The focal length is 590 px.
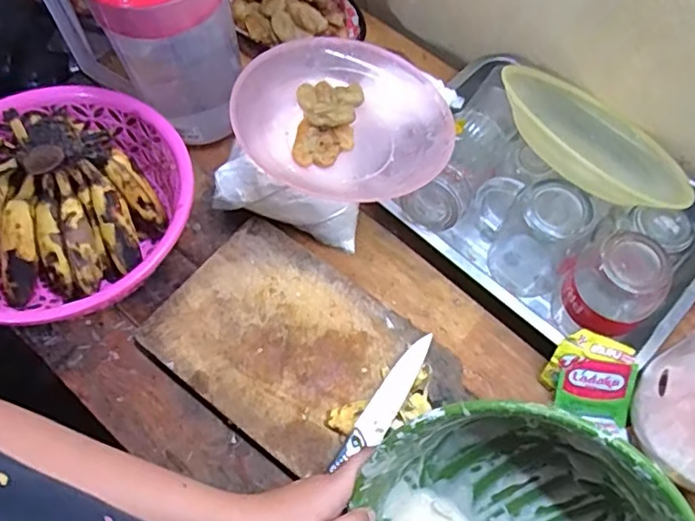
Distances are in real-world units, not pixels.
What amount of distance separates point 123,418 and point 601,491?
0.420 meters

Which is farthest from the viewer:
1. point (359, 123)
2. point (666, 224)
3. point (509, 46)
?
point (509, 46)

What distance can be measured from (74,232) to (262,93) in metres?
0.229

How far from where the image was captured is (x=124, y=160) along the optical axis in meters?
0.560

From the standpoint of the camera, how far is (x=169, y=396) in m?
0.559

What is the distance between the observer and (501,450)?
0.478 meters

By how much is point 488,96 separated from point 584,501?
0.438 meters

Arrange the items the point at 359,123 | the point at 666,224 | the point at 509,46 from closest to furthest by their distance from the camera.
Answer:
1. the point at 666,224
2. the point at 359,123
3. the point at 509,46

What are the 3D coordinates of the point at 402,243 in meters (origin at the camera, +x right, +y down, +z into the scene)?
(0.060, -0.018, 0.641)

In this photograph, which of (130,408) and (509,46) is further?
(509,46)

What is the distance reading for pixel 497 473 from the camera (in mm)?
479

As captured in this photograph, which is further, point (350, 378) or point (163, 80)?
point (163, 80)

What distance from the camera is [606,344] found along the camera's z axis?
1.727 feet

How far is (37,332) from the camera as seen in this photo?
1.895 feet

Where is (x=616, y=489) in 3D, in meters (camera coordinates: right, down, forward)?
(0.205, 0.175, 0.443)

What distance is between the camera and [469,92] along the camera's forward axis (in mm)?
674

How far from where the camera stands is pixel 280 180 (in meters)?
0.571

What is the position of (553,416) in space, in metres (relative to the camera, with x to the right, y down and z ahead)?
(0.135, 0.102, 0.382)

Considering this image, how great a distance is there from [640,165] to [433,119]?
0.232 meters

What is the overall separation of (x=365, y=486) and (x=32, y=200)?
40.1 centimetres

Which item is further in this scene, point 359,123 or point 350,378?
point 359,123

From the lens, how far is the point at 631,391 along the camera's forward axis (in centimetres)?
53.0

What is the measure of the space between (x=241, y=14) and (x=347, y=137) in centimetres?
27.1
